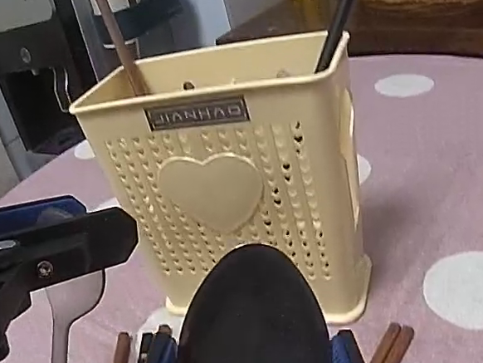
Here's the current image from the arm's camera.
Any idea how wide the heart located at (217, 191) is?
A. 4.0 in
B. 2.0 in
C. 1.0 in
B. 2.0 in
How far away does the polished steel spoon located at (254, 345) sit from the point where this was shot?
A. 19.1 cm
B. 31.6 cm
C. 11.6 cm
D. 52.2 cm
C. 11.6 cm
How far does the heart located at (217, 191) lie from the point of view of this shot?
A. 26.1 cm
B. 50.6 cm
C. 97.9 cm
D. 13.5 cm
A. 26.1 cm
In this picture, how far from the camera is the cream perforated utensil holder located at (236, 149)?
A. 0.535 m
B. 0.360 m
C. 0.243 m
C. 0.243 m
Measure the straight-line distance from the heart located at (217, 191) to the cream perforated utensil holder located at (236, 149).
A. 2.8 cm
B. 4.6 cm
A. 2.8 cm
